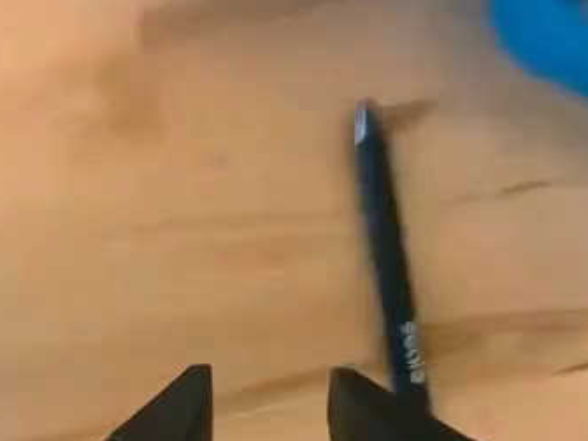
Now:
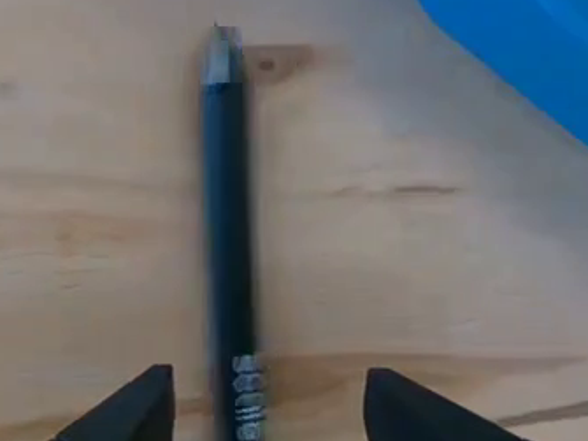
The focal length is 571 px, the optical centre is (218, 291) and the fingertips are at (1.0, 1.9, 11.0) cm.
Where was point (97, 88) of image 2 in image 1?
[281, 152]
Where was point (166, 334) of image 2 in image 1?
[348, 314]
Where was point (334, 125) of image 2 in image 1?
[455, 151]
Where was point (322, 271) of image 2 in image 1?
[458, 257]
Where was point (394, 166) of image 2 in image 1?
[507, 172]
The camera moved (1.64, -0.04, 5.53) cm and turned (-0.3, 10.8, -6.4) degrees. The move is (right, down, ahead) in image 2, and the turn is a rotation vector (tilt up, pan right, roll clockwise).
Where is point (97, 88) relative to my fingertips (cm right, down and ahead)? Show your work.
Same point in image 1: (281, 152)
Lens distortion: small
Corrected for the turn = (281, 152) rotated by (0.3, -10.8, 6.4) degrees = (188, 151)
Disparity in x = 188 - 97 = 91 px
Pixels from centre = 188 - 218 = -30 px
Depth = (focal length * move right - pixels from centre * move ahead) / disparity = (571 * 1.64 - (-30) * 5.53) / 91 = (936.44 - (-165.9)) / 91 = 1102.34 / 91 = 12.1 cm
Right of the camera = (x - centre x) * depth / focal length = (97 - 218) * 12.1 / 571 = -2.6 cm
Down from the camera = (y - centre y) * depth / focal length = (88 - 291) * 12.1 / 571 = -4.3 cm
Offset = (right, down, depth) - fingertips = (-2.6, -4.3, 12.1) - (1.0, 1.9, 11.0) = (-3.6, -6.2, 1.1) cm
Between the fingers? no
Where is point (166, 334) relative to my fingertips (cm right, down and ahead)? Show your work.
Same point in image 1: (348, 314)
Lens distortion: small
Corrected for the turn = (348, 314) rotated by (0.3, -10.8, 6.4) degrees = (235, 319)
Disparity in x = 235 - 166 = 69 px
Pixels from centre = 235 - 218 = 17 px
Depth = (focal length * move right - pixels from centre * move ahead) / disparity = (571 * 1.64 - 17 * 5.53) / 69 = (936.44 - 94.01) / 69 = 842.43 / 69 = 12.2 cm
Right of the camera = (x - centre x) * depth / focal length = (166 - 218) * 12.2 / 571 = -1.1 cm
Down from the camera = (y - centre y) * depth / focal length = (334 - 291) * 12.2 / 571 = 0.9 cm
Offset = (right, down, depth) - fingertips = (-1.1, 0.9, 12.2) - (1.0, 1.9, 11.0) = (-2.1, -1.0, 1.2) cm
Between the fingers? maybe
